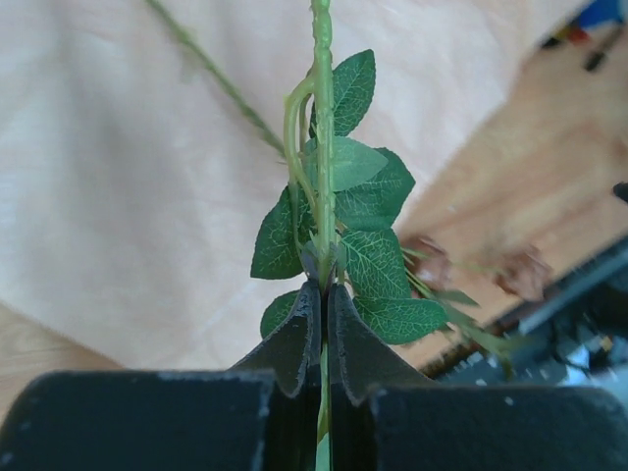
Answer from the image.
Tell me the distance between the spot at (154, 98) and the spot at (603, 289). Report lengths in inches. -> 22.5 in
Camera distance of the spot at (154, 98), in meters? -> 0.267 m
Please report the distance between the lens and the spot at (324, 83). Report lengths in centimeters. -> 12.7 cm
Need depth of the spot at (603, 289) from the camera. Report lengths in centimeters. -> 53.5 cm
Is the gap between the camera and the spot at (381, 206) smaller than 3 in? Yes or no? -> No
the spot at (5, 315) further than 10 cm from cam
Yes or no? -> Yes
